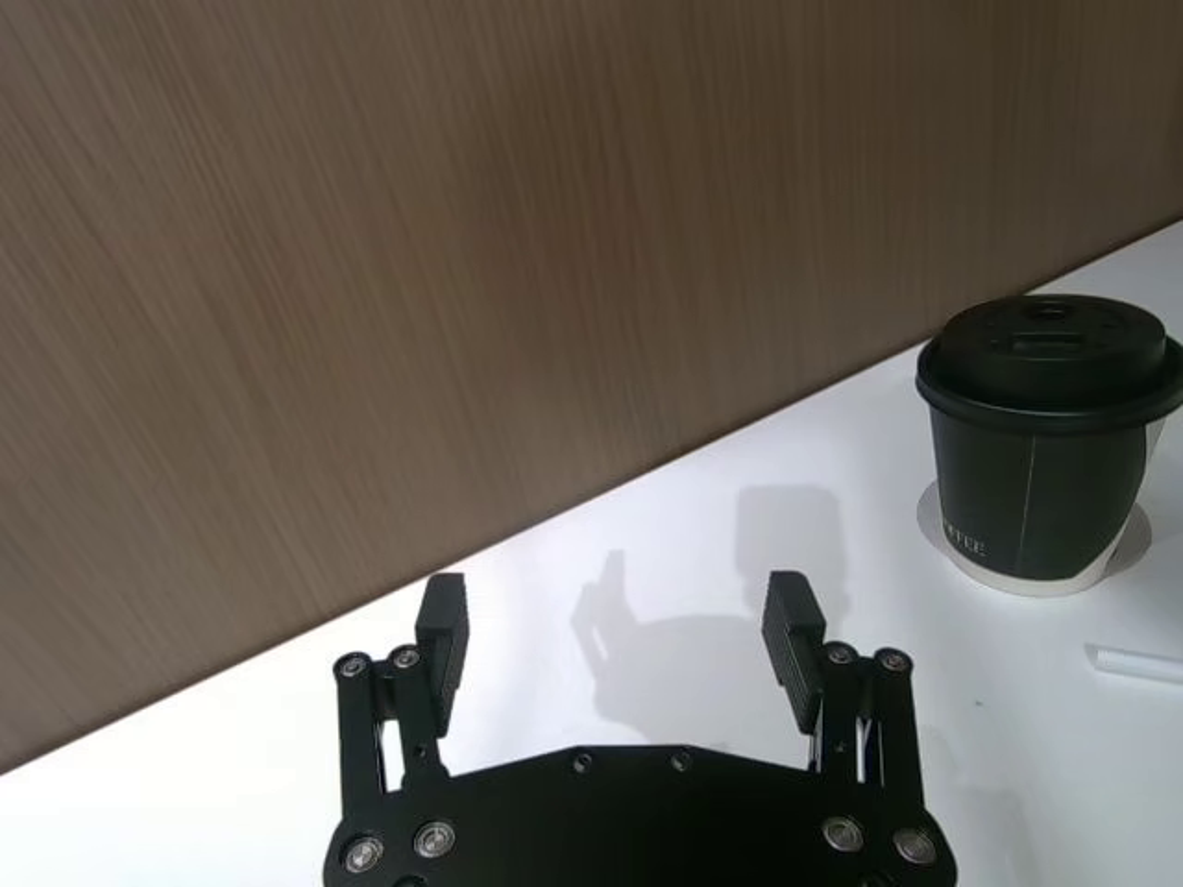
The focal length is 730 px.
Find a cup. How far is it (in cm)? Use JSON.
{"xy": [1048, 392], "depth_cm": 24.8}
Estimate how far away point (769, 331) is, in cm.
45.6
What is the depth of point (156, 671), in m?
0.360
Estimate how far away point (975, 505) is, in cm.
29.2
